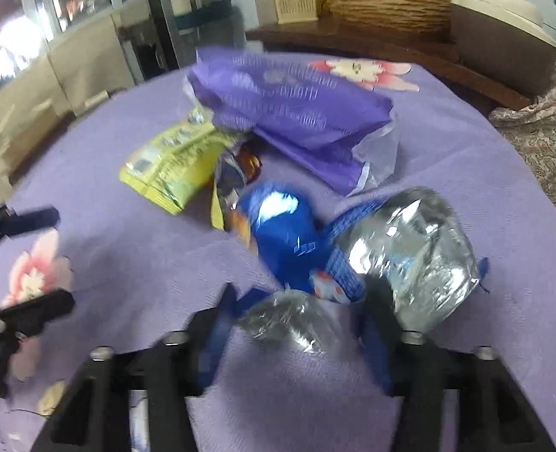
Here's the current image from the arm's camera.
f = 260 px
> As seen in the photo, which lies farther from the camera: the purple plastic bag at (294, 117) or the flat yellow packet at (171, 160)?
The flat yellow packet.
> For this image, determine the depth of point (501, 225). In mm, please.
Approximately 125 mm.
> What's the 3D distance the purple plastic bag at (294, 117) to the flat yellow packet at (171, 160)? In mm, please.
Approximately 102 mm.
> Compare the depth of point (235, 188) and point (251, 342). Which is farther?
Point (235, 188).
